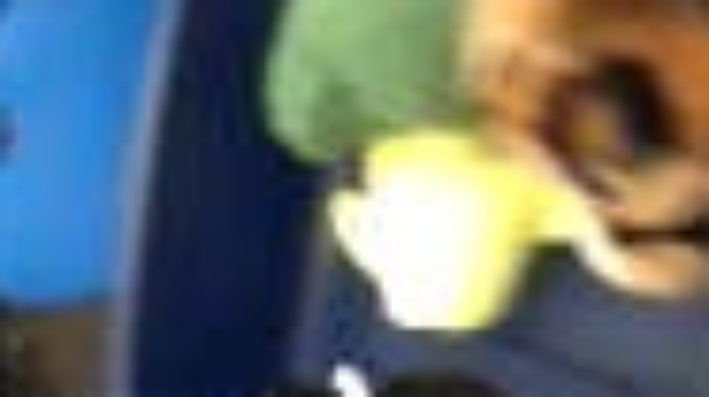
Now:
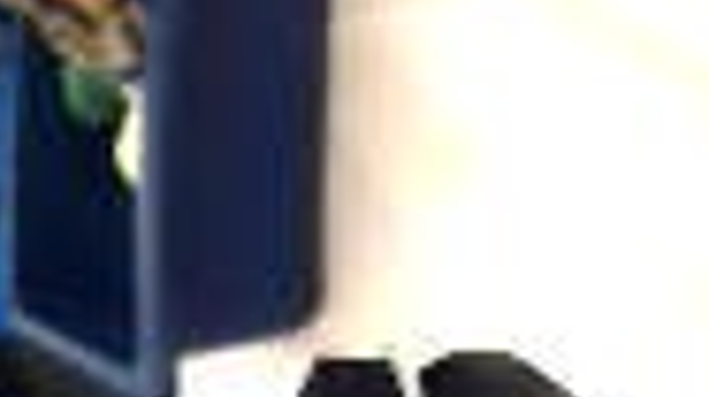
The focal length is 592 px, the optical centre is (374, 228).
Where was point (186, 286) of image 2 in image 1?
moved
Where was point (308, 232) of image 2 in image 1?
out of view
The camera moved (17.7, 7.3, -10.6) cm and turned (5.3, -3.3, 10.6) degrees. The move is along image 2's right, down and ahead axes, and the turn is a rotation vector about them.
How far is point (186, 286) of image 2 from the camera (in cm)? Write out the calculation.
In image 1: it moved, so can't triangulate
Depth by eye ~ 22.3 cm
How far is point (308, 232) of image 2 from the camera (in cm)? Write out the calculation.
In image 1: out of view, so can't triangulate
Depth by eye ~ 25.9 cm
